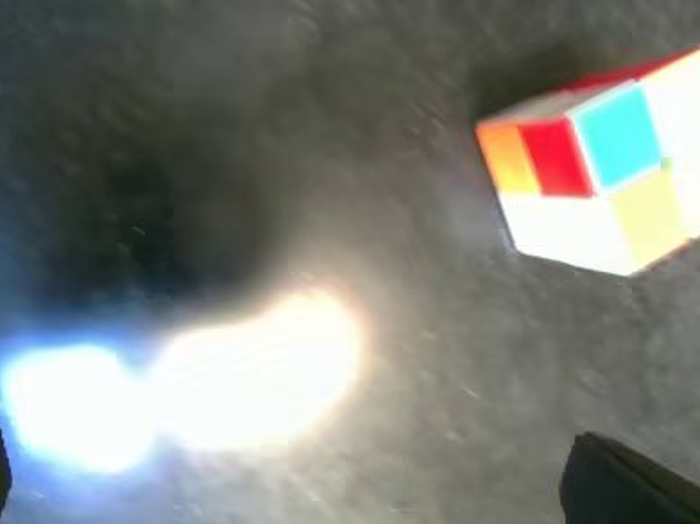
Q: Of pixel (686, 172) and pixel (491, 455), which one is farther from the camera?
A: pixel (491, 455)
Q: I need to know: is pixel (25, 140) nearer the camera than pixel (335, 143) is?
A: yes
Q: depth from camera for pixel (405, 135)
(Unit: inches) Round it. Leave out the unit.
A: 8
